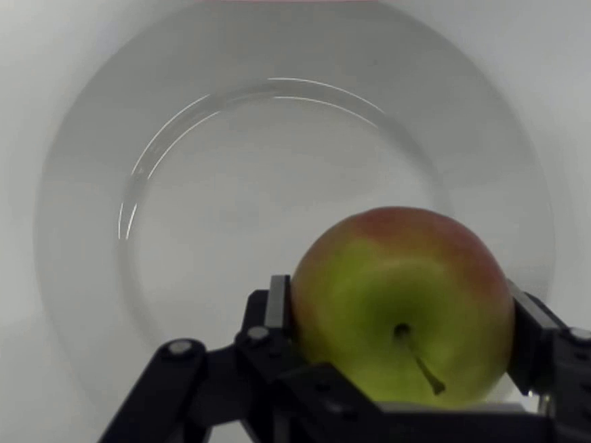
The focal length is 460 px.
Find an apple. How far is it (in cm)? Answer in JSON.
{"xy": [404, 304], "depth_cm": 13.1}
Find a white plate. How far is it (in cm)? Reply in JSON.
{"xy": [261, 197], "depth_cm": 24.1}
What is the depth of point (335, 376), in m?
0.097
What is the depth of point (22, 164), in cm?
26.9
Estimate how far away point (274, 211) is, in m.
0.241
